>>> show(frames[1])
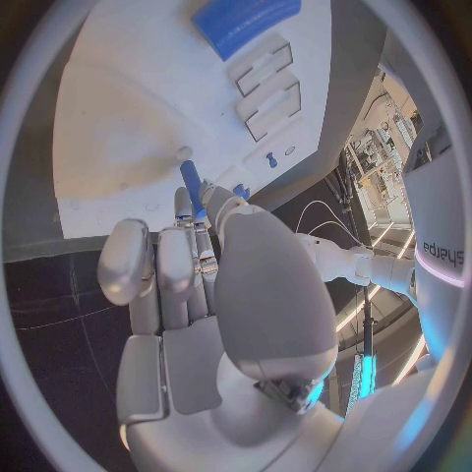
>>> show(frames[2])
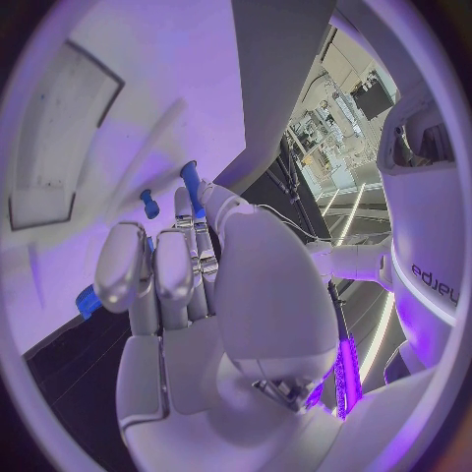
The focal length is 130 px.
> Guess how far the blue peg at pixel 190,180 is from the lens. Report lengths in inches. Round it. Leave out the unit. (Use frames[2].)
5
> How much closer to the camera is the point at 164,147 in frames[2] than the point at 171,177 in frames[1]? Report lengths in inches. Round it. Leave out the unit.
3
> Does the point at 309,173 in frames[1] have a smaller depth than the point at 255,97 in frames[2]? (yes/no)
no
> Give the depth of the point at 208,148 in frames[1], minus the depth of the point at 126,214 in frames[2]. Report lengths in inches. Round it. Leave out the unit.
2
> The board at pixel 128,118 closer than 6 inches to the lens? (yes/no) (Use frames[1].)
yes
